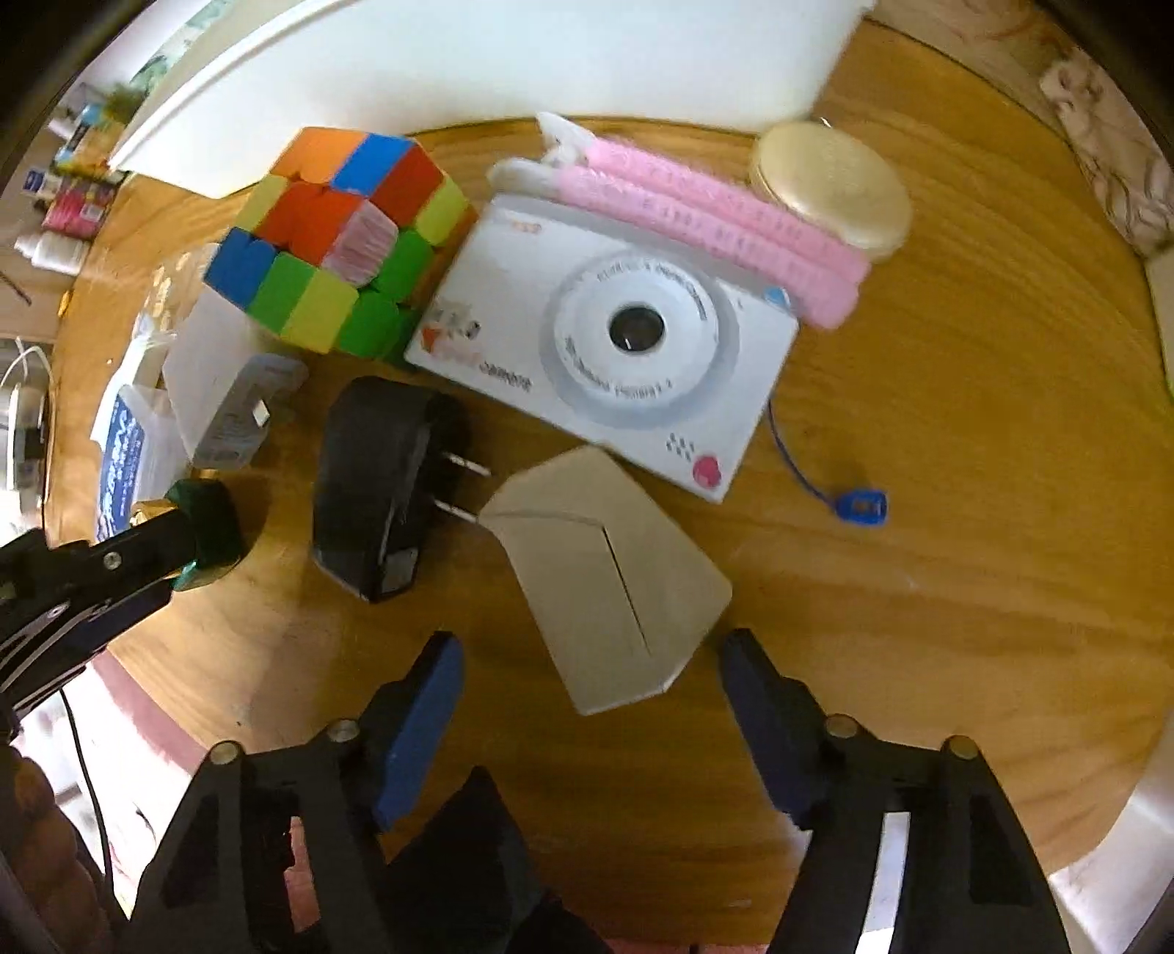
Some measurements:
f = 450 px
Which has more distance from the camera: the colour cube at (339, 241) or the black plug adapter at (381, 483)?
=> black plug adapter
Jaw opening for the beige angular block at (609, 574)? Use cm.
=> 3.9
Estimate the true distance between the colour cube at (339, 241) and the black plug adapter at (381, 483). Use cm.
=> 6.0
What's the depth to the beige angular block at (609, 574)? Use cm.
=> 9.9
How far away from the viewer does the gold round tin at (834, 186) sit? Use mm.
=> 90
